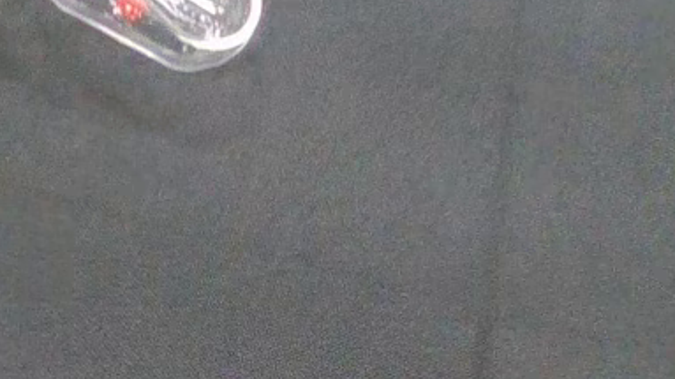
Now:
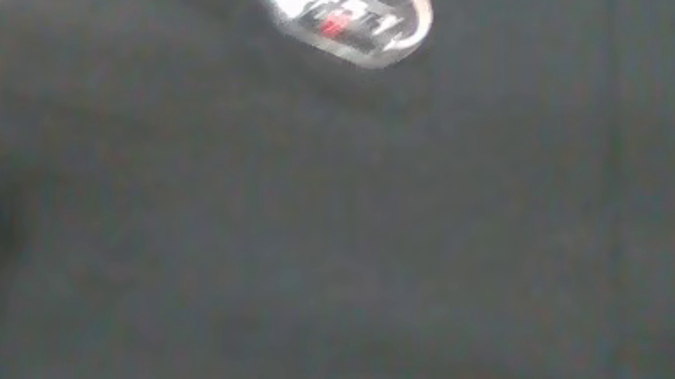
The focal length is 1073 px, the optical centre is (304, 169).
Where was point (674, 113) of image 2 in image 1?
[580, 167]
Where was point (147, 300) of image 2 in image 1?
out of view
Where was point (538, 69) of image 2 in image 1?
[408, 91]
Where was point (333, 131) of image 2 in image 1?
[106, 161]
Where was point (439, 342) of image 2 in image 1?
out of view
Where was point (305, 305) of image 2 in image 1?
out of view
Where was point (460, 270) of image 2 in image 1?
out of view
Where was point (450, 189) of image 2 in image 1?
[262, 258]
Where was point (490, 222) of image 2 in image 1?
[313, 311]
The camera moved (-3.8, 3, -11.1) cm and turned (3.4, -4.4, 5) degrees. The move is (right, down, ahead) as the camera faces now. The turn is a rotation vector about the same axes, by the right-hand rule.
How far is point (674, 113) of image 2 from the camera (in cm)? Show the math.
Match in image 1: (580, 167)
Lens distortion: small
Corrected for the turn = (580, 167) rotated by (-3.4, 4.4, -5) degrees = (672, 203)
Shift in y = 203 - 113 = 90 px
Pixels from centre = 203 - 169 = 34 px
Depth = (focal length × move down - pixels from centre × move ahead) / shift = (1073 × 3 - 34 × (-11.1)) / 90 = (3219 - (-377.4)) / 90 = 3596.4 / 90 = 40.0 cm
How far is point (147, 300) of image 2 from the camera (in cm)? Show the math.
Match in image 1: out of view, so can't triangulate
Depth by eye ≈ 33.2 cm
